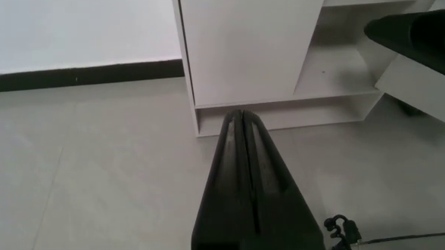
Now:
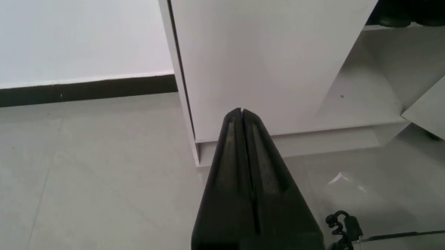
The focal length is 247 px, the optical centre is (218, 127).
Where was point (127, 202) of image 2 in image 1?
[136, 166]
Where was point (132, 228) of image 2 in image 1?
[141, 187]
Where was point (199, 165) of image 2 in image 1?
[199, 134]
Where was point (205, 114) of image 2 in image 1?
[203, 78]
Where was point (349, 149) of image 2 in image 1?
[332, 120]
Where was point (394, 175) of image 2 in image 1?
[373, 142]
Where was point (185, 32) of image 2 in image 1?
[187, 0]
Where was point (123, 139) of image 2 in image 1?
[132, 115]
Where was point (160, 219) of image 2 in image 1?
[166, 179]
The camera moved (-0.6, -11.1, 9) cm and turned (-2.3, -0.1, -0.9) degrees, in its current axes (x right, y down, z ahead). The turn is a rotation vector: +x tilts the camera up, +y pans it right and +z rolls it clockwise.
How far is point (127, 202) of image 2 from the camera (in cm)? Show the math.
In image 1: (136, 166)
Lens distortion: small
Without the rotation = (136, 166) rotated by (2.3, 0.1, 0.9) degrees = (136, 155)
Disparity in y = 155 - 202 = -47 px
Pixels from centre = 155 - 127 = 28 px
Depth = (focal length * move down - pixels from centre * move ahead) / disparity = (247 * (-11.1) - 28 * 9) / (-47) = (-2741.7 - 252) / (-47) = -2993.7 / (-47) = 63.7 cm
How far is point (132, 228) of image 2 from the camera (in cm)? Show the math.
In image 1: (141, 187)
Lens distortion: small
Without the rotation = (141, 187) rotated by (2.3, 0.1, 0.9) degrees = (141, 175)
Disparity in y = 175 - 228 = -53 px
Pixels from centre = 175 - 127 = 48 px
Depth = (focal length * move down - pixels from centre * move ahead) / disparity = (247 * (-11.1) - 48 * 9) / (-53) = (-2741.7 - 432) / (-53) = -3173.7 / (-53) = 59.9 cm
